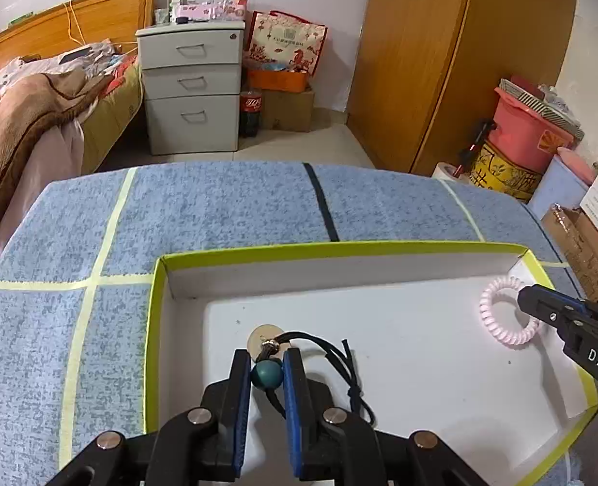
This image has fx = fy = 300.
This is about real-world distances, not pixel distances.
(1) Between the spot at pixel column 47, row 158 and the spot at pixel column 458, row 326, what's the distance? No need to be exact. Tell me briefly.
Solution: It's about 663 mm.
(2) What's the distance to the spot at pixel column 106, row 142 from the camera position? No need to be exact. Tell me briefly.
Solution: It's roughly 737 mm from the lens.
(3) how far between the spot at pixel column 106, row 142 and the spot at pixel column 105, row 243
No need to be exact. Tell me briefly.
Solution: About 790 mm, straight-line.
(4) How much distance separates the camera from the spot at pixel column 47, row 158? No need to be exact. Tell me briefly.
Solution: That's 404 mm.
(5) From the camera's point of view, is the spot at pixel column 82, row 92 or the spot at pixel column 458, row 326 farther away? Tell me briefly.
Solution: Looks like the spot at pixel column 82, row 92.
